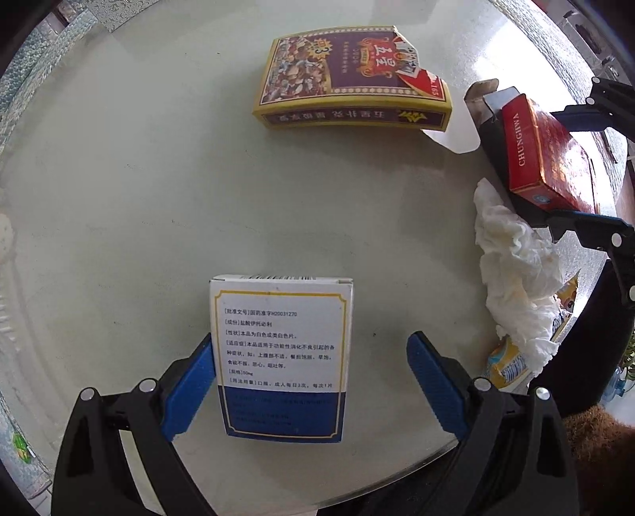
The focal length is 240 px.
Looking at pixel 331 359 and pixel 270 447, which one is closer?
pixel 331 359

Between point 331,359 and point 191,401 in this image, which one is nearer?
point 191,401

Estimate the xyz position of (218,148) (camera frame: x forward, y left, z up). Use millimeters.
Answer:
(112, 51, 63)

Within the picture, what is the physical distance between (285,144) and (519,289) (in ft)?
0.461

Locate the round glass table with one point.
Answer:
(139, 199)

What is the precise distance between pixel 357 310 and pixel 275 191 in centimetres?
7.1

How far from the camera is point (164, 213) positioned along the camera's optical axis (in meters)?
0.113

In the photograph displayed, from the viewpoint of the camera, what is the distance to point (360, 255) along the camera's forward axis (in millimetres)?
116

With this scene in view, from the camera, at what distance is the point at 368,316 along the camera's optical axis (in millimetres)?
118

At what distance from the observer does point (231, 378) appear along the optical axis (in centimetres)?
9.6

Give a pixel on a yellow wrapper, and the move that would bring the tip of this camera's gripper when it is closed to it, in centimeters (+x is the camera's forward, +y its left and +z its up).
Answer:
[512,361], offset (-3.3, -11.4, -2.0)

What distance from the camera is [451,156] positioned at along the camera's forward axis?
115 millimetres

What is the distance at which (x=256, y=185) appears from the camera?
0.114 metres

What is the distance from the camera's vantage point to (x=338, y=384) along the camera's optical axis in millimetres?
97

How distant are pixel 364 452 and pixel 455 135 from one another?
0.639ft

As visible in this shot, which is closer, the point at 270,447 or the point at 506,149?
the point at 506,149

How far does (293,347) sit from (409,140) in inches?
4.75

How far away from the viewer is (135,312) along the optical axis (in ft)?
0.376

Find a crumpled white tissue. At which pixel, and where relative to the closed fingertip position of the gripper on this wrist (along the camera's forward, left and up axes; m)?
(516, 270), offset (-0.047, -0.093, 0.033)

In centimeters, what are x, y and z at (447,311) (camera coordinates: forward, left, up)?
(11.9, -7.4, -2.4)
